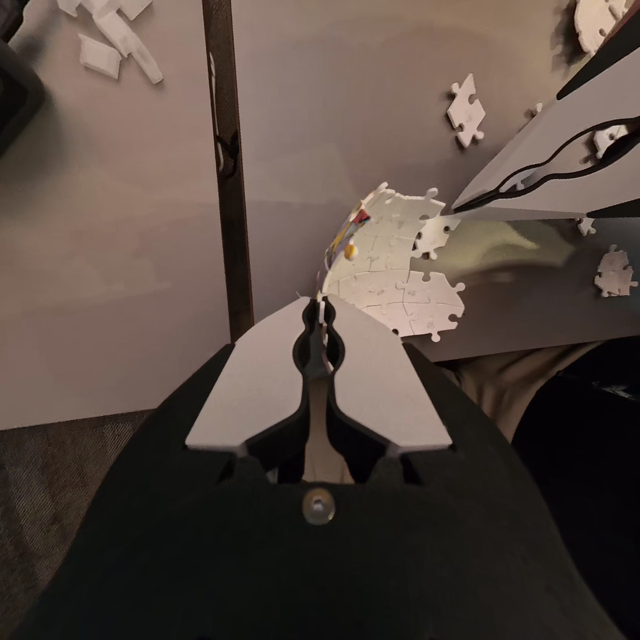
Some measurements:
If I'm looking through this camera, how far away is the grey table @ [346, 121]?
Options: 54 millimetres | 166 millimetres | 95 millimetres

166 millimetres

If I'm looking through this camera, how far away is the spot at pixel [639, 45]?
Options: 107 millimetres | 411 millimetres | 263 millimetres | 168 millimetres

107 millimetres

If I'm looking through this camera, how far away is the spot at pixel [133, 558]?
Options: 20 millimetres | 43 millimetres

43 millimetres

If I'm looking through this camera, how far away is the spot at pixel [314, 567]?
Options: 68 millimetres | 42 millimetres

42 millimetres

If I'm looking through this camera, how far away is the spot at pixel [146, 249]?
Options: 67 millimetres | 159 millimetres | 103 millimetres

159 millimetres

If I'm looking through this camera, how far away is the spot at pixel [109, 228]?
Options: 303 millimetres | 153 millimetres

153 millimetres

